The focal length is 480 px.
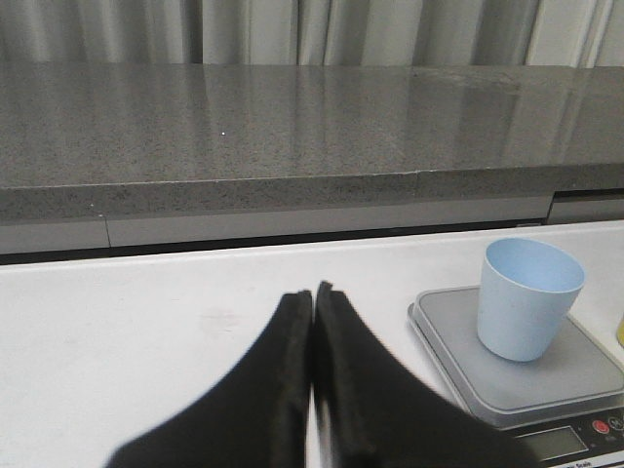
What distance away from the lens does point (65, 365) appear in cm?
42.5

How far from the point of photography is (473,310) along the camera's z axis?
0.455 meters

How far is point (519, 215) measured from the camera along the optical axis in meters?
0.678

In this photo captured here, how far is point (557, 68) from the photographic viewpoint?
1205mm

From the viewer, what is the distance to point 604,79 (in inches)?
44.25

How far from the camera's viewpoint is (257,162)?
595 mm

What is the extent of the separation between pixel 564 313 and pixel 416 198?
26.6 cm

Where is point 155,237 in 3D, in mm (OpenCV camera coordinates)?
(-188, 30, 572)

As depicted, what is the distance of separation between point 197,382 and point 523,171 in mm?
470

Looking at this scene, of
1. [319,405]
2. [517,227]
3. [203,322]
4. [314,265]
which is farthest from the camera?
[517,227]

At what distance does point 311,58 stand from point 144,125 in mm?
531

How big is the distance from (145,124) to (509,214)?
53.5 centimetres

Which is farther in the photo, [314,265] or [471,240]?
[471,240]

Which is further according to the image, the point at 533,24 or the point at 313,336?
the point at 533,24

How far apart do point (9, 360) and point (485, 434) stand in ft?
1.564

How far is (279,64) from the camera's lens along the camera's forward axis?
1.106 metres

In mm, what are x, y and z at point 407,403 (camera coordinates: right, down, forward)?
(14, 28, 70)

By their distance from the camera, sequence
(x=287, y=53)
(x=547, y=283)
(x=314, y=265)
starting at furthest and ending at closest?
1. (x=287, y=53)
2. (x=314, y=265)
3. (x=547, y=283)

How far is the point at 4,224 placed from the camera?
52.8 centimetres

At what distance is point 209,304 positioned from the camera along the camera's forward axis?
0.503 meters

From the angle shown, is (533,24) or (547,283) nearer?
(547,283)

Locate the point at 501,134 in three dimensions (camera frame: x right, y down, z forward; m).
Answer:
(0.287, -0.119, 0.732)

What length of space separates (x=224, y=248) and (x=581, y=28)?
43.19 inches
